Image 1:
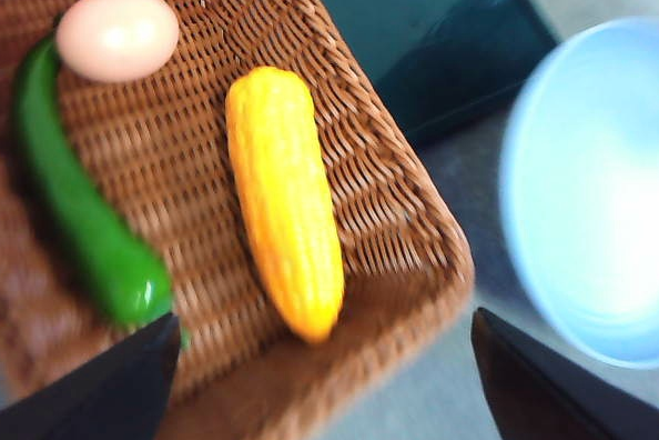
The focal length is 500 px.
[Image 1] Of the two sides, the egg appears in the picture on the left.
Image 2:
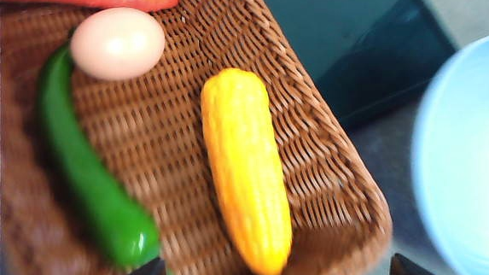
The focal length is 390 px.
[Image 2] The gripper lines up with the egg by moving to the left.
